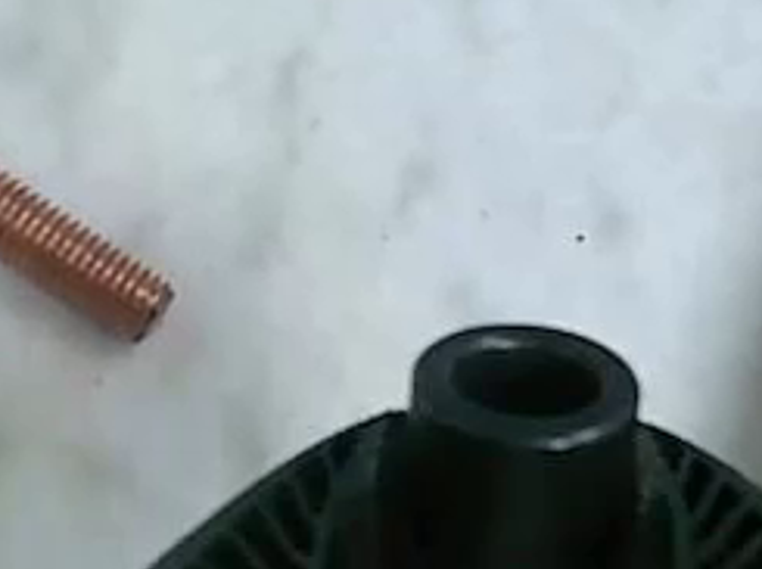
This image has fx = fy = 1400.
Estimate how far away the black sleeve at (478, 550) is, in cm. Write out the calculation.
Actual size ≈ 2.2 cm
Edge pixels: (390, 547), (630, 556)
Apparent size = √((630 − 390)² + (556 − 547)²) = 240 px
Depth = focal length × actual size / apparent size = 1400 × 2.2 / 240 = 12.8 cm
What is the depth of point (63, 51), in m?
0.200
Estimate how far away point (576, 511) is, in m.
0.121
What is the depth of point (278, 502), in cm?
12.1
